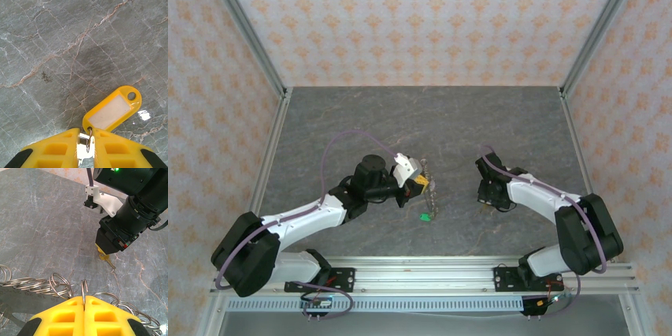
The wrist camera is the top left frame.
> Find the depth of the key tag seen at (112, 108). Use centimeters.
Looks like 9.8 centimeters.
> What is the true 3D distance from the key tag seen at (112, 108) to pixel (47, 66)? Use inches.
Around 2.2 inches, point to point.
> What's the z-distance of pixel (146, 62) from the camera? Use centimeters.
Estimated at 9.4 centimeters.
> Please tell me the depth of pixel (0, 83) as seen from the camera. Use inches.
Roughly 4.1 inches.
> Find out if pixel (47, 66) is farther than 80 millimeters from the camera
Yes
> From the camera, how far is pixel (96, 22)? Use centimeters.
Maybe 9.2 centimeters.
